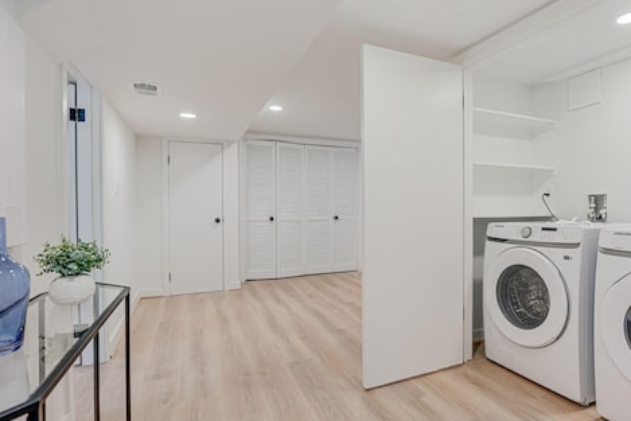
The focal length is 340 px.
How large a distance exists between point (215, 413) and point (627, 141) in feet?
10.1

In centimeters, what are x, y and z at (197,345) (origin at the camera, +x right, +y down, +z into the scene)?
(-92, 107, 281)

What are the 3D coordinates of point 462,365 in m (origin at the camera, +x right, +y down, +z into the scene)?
(1.01, 1.06, 2.25)

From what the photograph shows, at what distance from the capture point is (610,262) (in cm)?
151

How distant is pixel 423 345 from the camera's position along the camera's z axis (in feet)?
6.96

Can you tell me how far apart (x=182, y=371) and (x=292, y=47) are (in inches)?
83.3

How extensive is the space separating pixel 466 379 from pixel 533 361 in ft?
1.35

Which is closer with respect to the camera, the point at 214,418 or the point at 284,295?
the point at 214,418

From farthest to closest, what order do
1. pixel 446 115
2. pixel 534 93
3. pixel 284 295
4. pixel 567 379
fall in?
pixel 284 295, pixel 534 93, pixel 446 115, pixel 567 379

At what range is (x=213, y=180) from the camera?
4522mm

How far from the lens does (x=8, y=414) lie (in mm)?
606

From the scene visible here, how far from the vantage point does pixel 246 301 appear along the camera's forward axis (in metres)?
4.04

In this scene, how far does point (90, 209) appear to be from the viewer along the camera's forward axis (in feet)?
8.47

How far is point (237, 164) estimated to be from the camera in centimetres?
462

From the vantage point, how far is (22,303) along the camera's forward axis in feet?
3.17

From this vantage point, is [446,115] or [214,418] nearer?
[214,418]

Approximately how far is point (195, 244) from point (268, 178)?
1.38 meters

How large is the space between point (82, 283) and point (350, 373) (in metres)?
1.62

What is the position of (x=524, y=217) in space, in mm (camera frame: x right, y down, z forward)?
(1702, 56, 2632)

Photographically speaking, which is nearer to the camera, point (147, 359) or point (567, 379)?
point (567, 379)

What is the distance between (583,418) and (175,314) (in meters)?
3.43

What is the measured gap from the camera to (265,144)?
5.12m

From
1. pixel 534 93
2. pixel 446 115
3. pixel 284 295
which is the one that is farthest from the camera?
pixel 284 295
